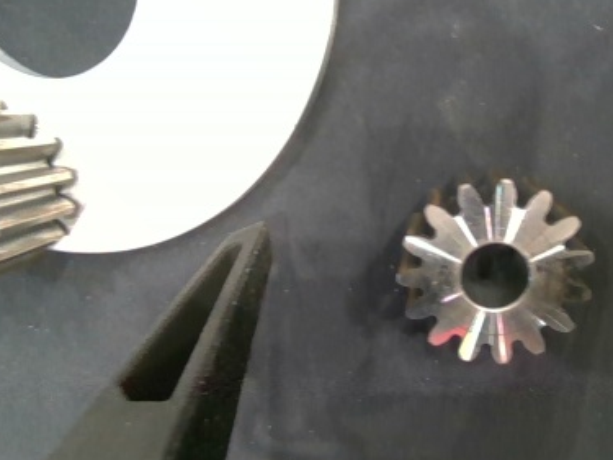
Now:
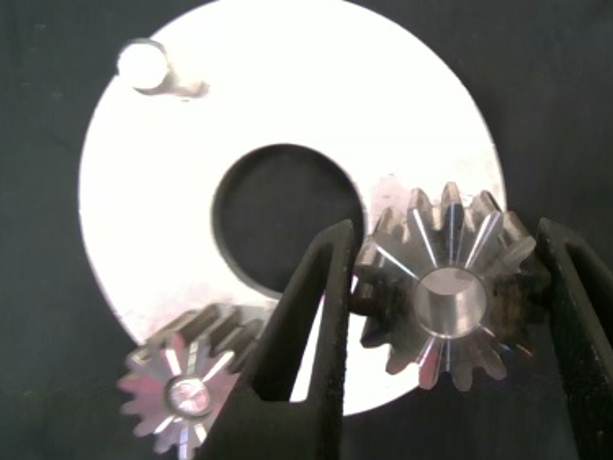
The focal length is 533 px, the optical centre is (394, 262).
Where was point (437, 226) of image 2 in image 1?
moved
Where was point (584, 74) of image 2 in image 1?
out of view
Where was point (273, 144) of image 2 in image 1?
out of view
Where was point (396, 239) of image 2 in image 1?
moved
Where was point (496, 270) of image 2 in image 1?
moved
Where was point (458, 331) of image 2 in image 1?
moved
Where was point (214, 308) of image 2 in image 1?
out of view
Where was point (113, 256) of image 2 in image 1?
out of view
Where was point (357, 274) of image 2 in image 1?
on the gripper
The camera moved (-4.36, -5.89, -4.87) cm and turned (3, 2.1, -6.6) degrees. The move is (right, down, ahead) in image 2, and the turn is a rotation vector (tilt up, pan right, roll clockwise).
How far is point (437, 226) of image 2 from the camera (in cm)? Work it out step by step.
Same point in image 1: it moved, so can't triangulate
Estimated depth ≈ 10.8 cm
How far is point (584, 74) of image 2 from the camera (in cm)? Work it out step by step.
Same point in image 1: out of view, so can't triangulate
Estimated depth ≈ 15.8 cm
